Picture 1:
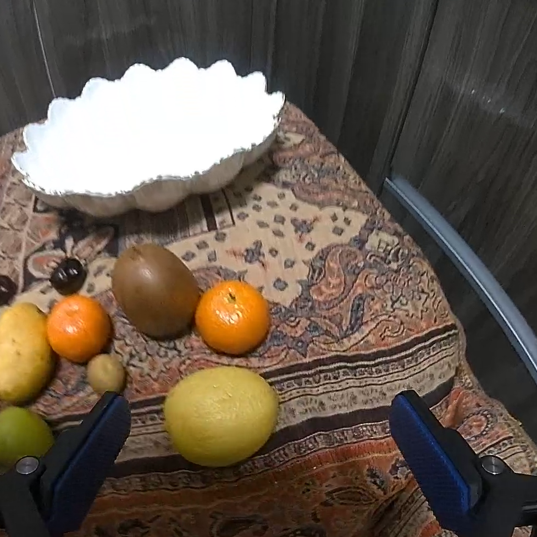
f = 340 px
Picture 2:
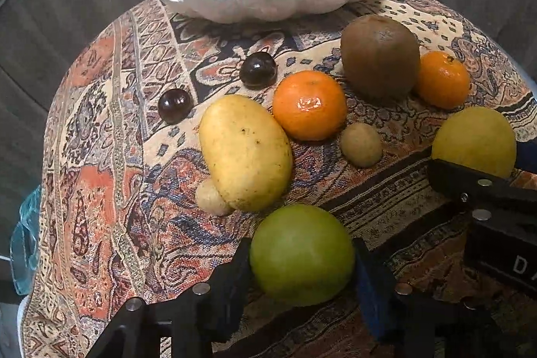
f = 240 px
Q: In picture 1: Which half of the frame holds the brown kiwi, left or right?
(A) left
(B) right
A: A
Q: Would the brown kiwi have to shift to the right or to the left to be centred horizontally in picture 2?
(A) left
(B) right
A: A
